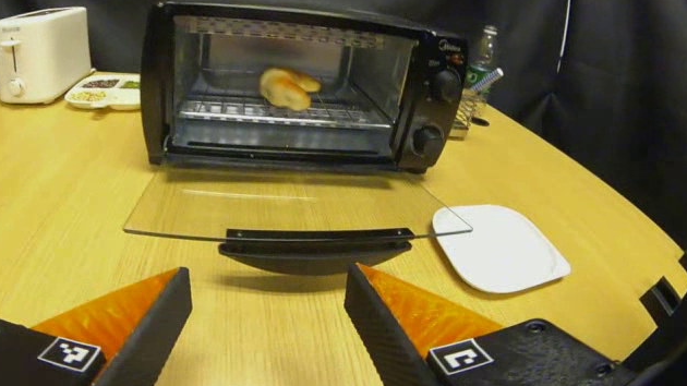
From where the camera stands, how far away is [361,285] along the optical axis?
0.465ft

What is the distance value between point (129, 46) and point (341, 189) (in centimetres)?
59.2

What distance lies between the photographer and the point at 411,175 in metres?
0.42

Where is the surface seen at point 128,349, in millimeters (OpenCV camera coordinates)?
(-58, 56, 78)

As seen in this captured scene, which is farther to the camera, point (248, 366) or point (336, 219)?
point (336, 219)

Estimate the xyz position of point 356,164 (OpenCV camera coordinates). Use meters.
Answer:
(0.014, -0.035, 0.373)

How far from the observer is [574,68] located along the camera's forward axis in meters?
0.83

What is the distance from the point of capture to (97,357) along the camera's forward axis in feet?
0.22

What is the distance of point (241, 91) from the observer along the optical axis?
0.43m

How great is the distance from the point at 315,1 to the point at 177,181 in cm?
56.6

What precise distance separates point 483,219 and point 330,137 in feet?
0.63

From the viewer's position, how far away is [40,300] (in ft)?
0.51

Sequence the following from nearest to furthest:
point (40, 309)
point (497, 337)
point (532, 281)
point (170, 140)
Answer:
1. point (497, 337)
2. point (40, 309)
3. point (532, 281)
4. point (170, 140)

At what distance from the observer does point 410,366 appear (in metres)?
0.09

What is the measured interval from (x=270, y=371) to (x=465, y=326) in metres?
0.12

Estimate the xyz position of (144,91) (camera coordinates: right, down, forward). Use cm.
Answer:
(-17.7, -9.9, 26.1)

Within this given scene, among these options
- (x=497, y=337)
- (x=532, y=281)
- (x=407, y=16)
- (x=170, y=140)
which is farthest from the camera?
(x=407, y=16)

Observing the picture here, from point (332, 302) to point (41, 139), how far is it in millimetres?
390

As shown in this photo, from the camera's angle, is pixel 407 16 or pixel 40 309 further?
pixel 407 16

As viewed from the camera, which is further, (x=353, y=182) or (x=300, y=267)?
(x=353, y=182)

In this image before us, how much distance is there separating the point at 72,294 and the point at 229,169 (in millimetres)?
218

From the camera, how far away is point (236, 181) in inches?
13.17

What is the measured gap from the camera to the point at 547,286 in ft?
0.89
